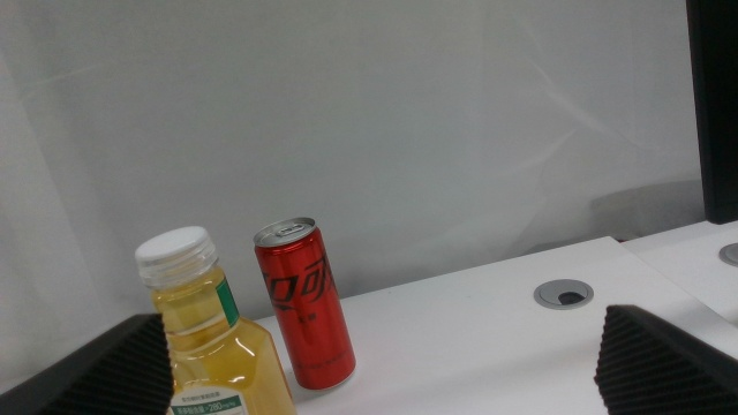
### In this wrist-cam shot, is the yellow bottle on the left or the right side of the fingers?
A) left
B) right
A)

### How distant is the red can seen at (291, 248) from the gripper fingertips?
A) 30 cm
B) 74 cm
C) 47 cm
D) 115 cm
A)

### Approach-axis distance from fingertips to the yellow bottle, please.
A) 43 cm
B) 25 cm
C) 14 cm
D) 8 cm
C)

### From the wrist camera's point of view, how high or low is the yellow bottle relative to the gripper's aim?
A) down: 11 cm
B) up: 11 cm
A)

